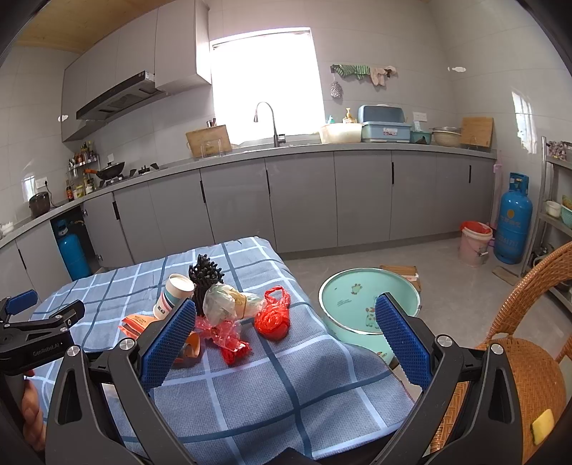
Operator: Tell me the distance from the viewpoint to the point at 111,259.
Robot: 154 cm or so.
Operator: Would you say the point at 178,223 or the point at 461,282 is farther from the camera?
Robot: The farther one is the point at 178,223.
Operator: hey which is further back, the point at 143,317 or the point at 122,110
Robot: The point at 122,110 is the farther one.
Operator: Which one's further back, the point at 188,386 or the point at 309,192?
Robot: The more distant is the point at 309,192.
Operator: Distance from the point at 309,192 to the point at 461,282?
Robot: I get 115 cm.
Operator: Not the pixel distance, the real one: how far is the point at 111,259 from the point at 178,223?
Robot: It comes to 88 cm.
